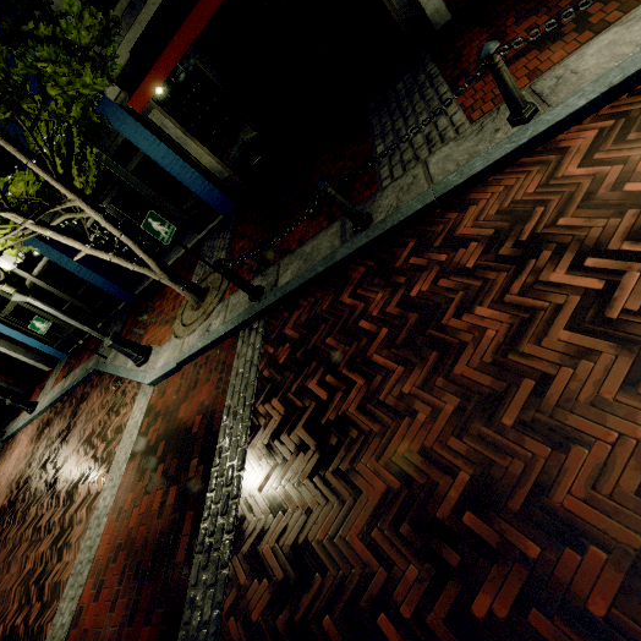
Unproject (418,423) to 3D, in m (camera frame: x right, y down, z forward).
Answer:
(0.77, 0.81, 3.20)

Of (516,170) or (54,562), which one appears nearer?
(516,170)

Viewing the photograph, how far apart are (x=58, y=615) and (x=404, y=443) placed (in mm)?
5713

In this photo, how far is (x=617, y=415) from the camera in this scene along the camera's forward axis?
93.9 inches

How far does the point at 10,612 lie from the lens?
6.54m

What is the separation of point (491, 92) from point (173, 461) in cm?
626

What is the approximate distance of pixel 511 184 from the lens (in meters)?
3.83

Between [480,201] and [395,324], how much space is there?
1530 millimetres

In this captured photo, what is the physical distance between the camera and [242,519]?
399 cm

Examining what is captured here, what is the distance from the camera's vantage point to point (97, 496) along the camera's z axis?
21.6 ft

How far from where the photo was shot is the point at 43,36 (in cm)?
470

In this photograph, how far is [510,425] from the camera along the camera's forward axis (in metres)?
2.74

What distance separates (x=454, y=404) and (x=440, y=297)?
1.06 metres

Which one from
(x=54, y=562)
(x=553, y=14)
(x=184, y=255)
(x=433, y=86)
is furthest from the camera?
(x=184, y=255)

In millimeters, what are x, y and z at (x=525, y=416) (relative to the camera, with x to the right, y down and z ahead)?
(1343, 626, 2708)

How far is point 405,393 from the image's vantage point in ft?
11.3

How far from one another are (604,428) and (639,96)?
2.90 m

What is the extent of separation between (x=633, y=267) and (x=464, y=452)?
1.68 m

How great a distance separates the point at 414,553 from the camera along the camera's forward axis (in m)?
2.75

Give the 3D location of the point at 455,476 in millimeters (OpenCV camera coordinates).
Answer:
(920, 1064, 2816)

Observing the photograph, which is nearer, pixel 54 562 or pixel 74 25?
pixel 74 25

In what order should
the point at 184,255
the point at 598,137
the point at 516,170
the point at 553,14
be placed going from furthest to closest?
the point at 184,255, the point at 553,14, the point at 516,170, the point at 598,137

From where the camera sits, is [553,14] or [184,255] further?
[184,255]
